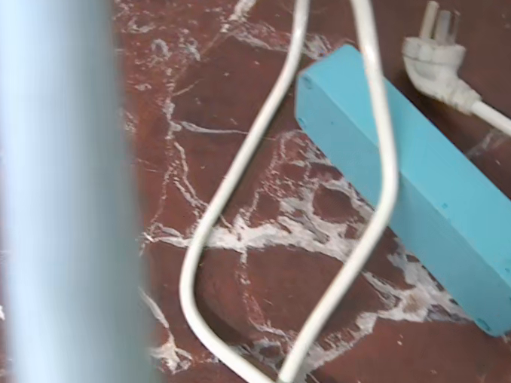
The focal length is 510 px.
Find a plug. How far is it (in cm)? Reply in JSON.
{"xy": [432, 51], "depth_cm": 29.4}
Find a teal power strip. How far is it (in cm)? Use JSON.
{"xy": [462, 227], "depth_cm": 23.5}
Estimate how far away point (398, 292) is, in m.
0.28
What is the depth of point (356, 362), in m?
0.26
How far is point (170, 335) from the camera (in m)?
0.27
